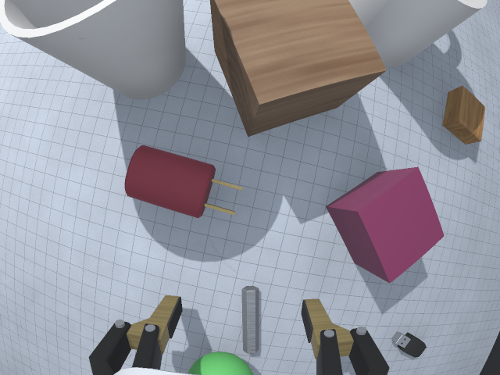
Counting only the direction the gripper points, the block at [464, 116] is ahead of the jaw tips by 33 millimeters.
Along the tool axis, the plug at [409, 344] sits beyond the tool tip by 8 millimeters.
Lining the jaws up with the block at [464, 116] requires a translation of 154 millimeters to the right and 109 millimeters up.
Horizontally, the plug at [409, 344] is offset from the gripper to the right.
